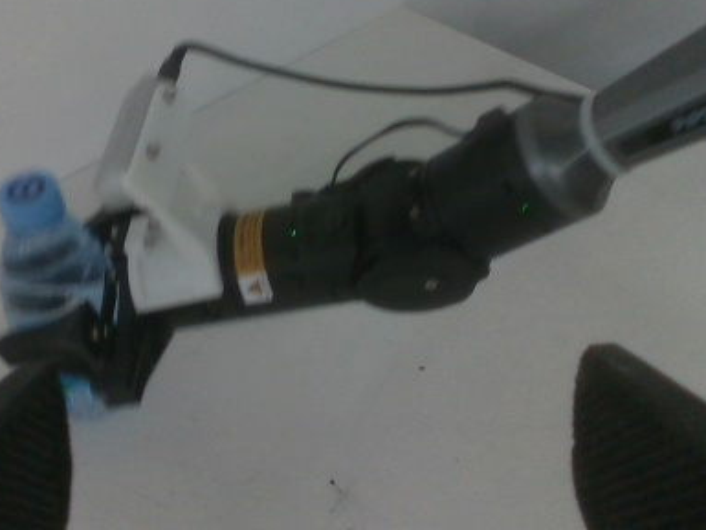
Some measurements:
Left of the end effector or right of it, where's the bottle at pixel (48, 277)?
I'd say left.

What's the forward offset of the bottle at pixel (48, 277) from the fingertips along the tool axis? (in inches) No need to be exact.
The bottle at pixel (48, 277): 11in.

